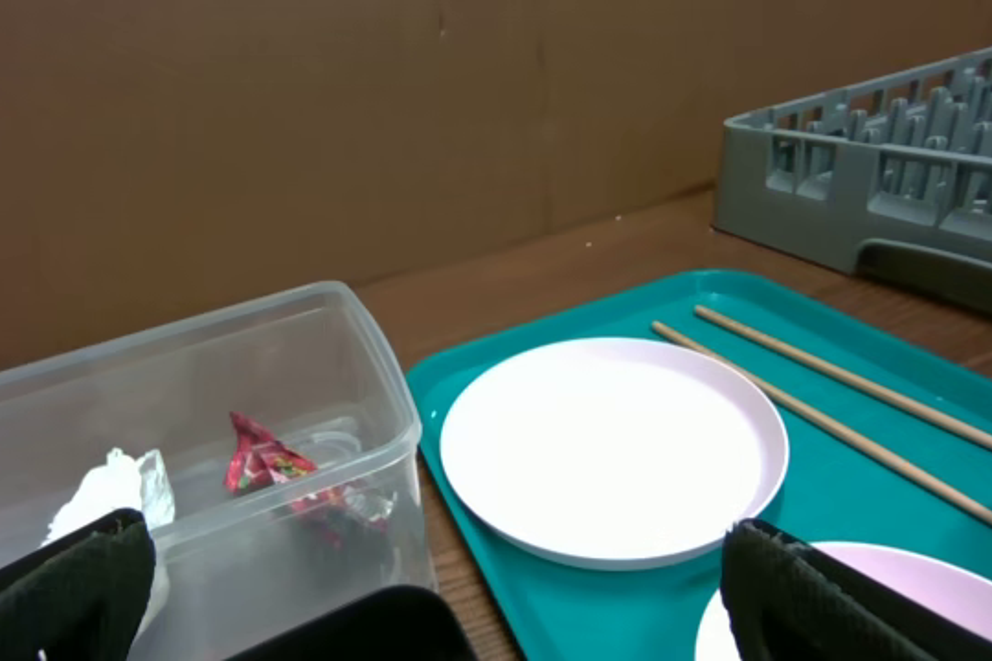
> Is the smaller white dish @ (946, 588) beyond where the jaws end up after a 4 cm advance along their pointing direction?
yes
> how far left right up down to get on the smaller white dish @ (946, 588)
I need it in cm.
17.2 cm to the right; 9.3 cm down
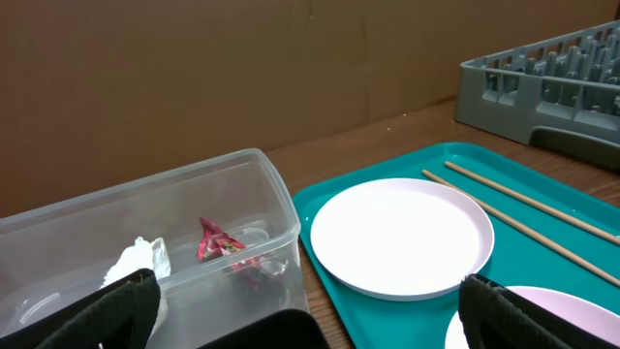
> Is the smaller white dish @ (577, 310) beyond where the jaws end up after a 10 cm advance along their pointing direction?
no
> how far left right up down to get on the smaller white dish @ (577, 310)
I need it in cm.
17.2 cm to the right; 9.3 cm down
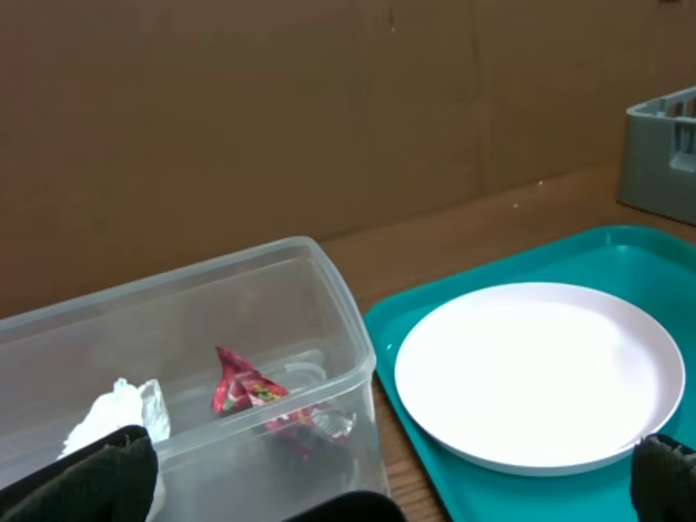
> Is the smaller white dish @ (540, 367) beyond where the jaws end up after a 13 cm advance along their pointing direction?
yes
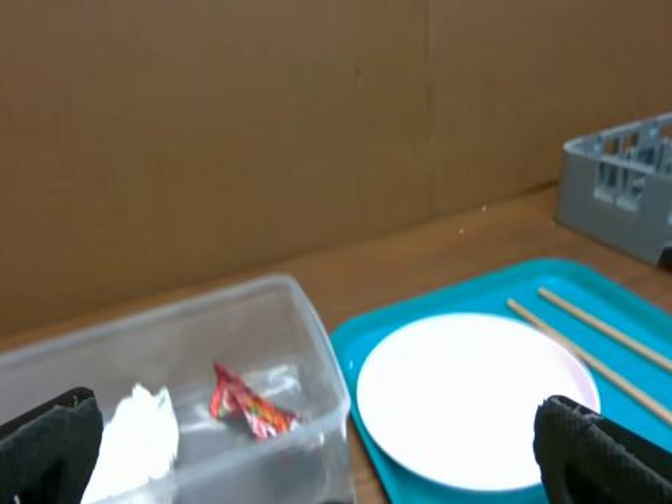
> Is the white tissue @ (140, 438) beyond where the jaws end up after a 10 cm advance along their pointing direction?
yes
